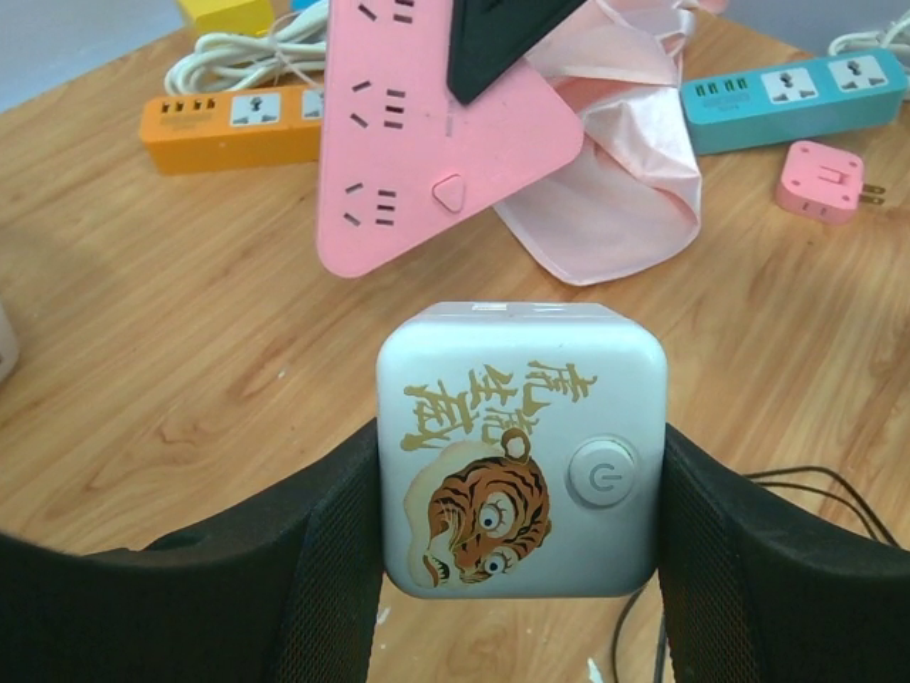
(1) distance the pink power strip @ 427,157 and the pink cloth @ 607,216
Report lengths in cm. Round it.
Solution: approximately 19 cm
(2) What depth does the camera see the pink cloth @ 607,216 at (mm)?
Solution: approximately 429 mm
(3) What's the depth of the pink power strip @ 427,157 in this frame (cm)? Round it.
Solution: approximately 27 cm
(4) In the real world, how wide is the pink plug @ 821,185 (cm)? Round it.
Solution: approximately 7 cm
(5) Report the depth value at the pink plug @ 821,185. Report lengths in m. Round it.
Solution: approximately 0.44 m
